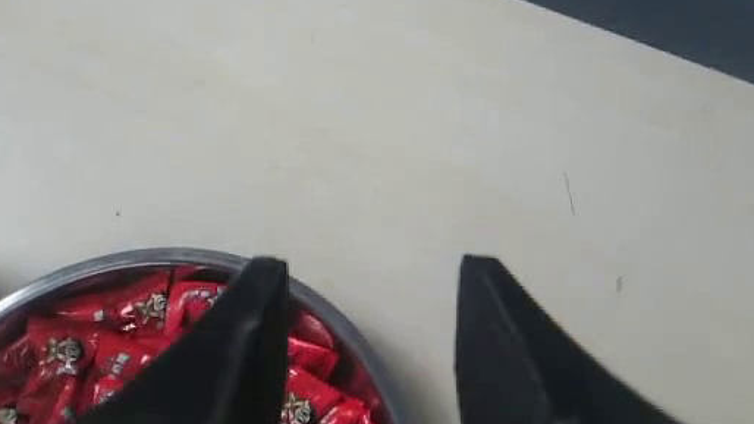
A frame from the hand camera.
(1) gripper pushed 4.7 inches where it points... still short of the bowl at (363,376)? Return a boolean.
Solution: True
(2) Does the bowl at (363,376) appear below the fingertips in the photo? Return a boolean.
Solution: True
